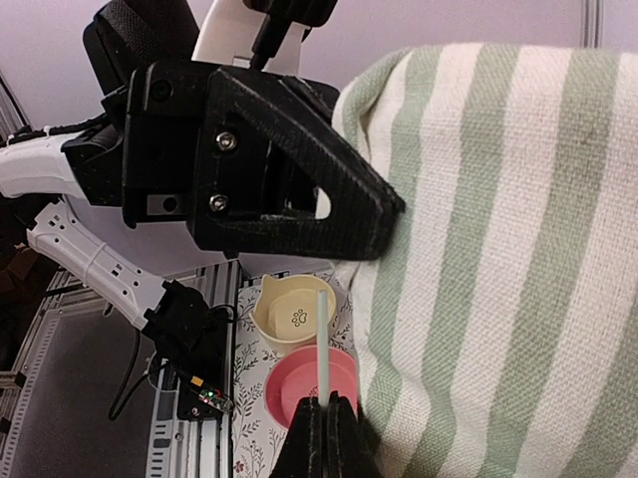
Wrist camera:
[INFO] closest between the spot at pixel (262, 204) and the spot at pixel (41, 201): spot at pixel (262, 204)
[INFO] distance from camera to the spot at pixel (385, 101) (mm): 69
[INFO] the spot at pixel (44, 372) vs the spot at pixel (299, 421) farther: spot at pixel (44, 372)
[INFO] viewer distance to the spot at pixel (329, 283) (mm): 570
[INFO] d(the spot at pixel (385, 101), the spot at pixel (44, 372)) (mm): 799
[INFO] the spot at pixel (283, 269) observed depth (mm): 652
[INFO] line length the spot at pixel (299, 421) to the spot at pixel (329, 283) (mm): 494
